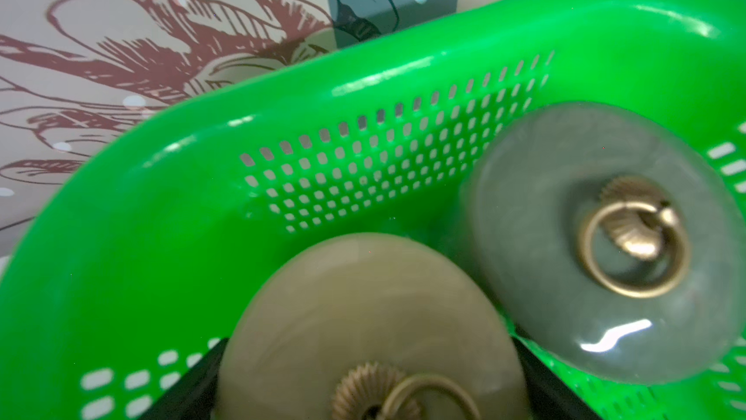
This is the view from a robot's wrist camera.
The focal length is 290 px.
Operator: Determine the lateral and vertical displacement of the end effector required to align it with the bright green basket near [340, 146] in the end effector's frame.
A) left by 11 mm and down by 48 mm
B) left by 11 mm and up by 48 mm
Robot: B
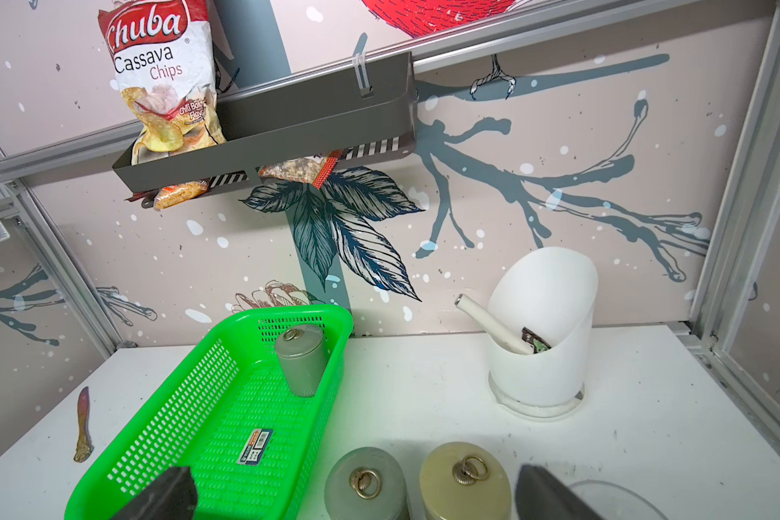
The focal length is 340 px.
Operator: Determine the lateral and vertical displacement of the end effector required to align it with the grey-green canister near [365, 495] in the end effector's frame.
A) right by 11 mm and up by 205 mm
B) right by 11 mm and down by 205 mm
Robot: B
